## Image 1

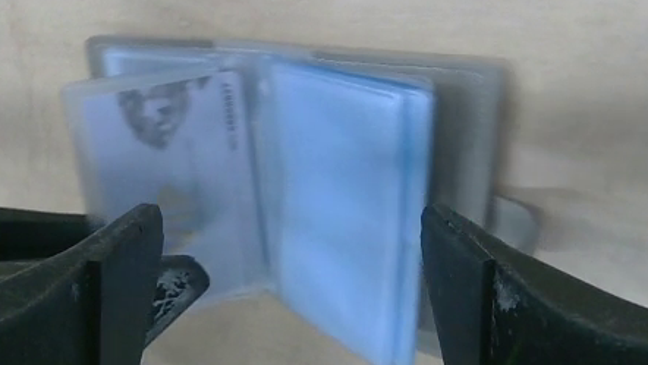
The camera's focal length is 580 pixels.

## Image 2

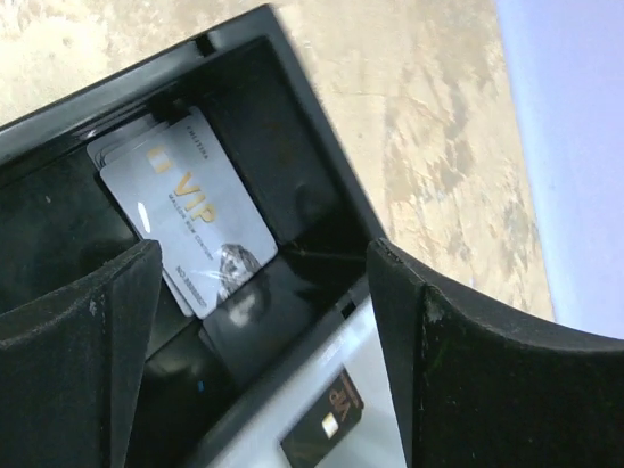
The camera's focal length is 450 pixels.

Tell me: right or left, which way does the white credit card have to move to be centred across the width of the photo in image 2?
right
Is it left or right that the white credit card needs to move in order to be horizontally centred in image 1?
right
